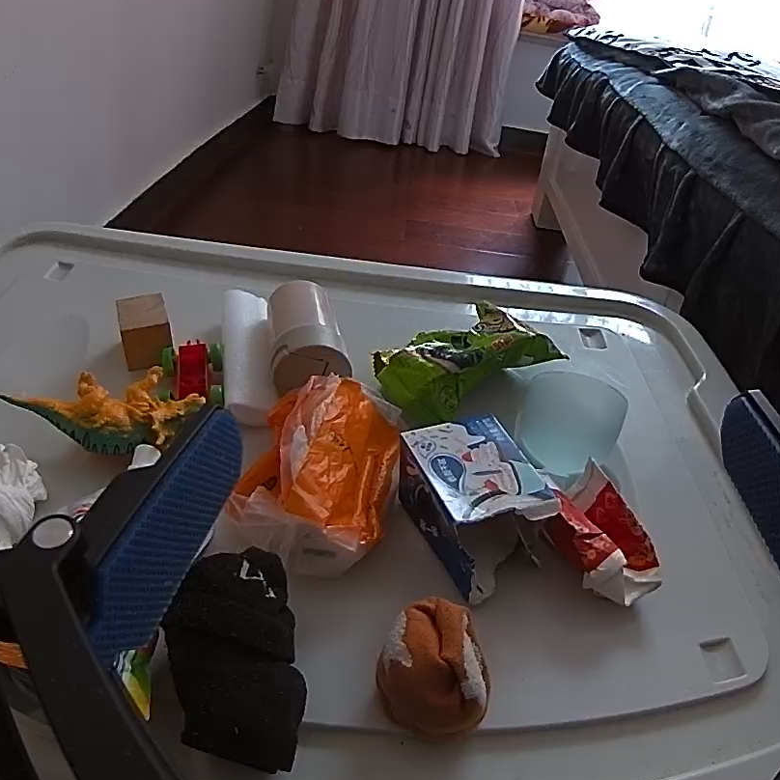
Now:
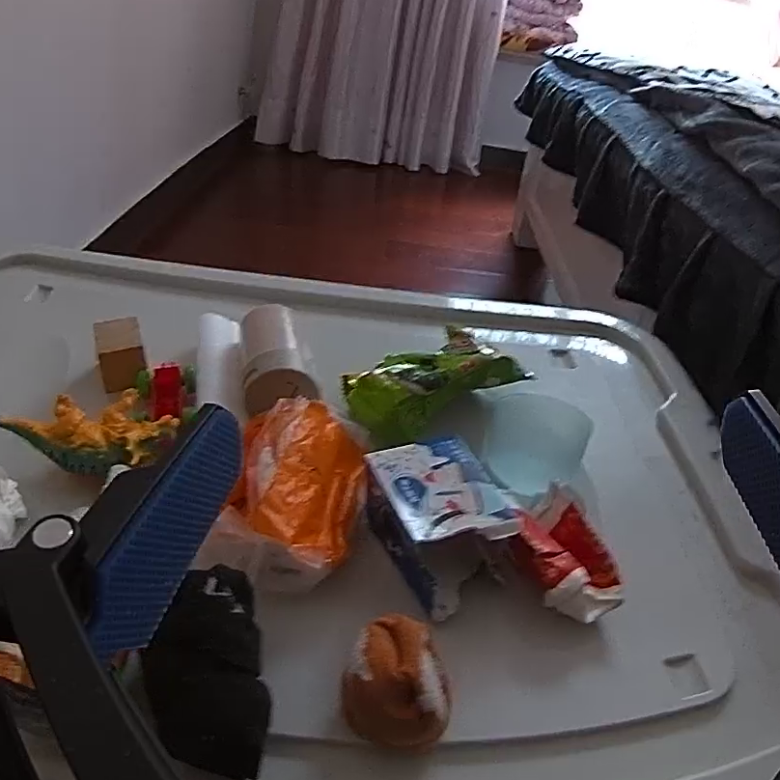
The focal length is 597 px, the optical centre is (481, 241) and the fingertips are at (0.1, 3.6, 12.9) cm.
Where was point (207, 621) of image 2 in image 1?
[236, 607]
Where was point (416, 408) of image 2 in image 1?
[449, 387]
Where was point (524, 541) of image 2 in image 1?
[564, 521]
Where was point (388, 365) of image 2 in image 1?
[420, 342]
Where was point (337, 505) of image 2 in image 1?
[371, 485]
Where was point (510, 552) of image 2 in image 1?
[546, 533]
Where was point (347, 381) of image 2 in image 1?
[378, 359]
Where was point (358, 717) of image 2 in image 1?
[395, 704]
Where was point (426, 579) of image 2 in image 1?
[463, 561]
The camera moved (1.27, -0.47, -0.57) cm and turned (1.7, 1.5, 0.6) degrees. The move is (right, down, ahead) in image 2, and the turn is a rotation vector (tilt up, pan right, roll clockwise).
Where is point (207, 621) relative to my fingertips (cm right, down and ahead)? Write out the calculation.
Same point in image 1: (236, 607)
Lens distortion: too large to triangulate
Depth by eye ≈ 17.5 cm
Right of the camera ≈ -10.4 cm
Down from the camera ≈ 14.4 cm
Offset = (right, down, depth) − fingertips = (-10.4, 14.4, 17.5) − (0.1, 3.6, 12.9) = (-10.5, 10.8, 4.6) cm
Between the fingers? no
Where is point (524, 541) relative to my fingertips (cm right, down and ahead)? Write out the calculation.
Same point in image 1: (564, 521)
Lens distortion: too large to triangulate
Depth by eye ≈ 26.5 cm
Right of the camera ≈ 2.1 cm
Down from the camera ≈ 14.6 cm
Offset = (right, down, depth) − fingertips = (2.1, 14.6, 26.5) − (0.1, 3.6, 12.9) = (2.0, 11.0, 13.6) cm
Between the fingers? no
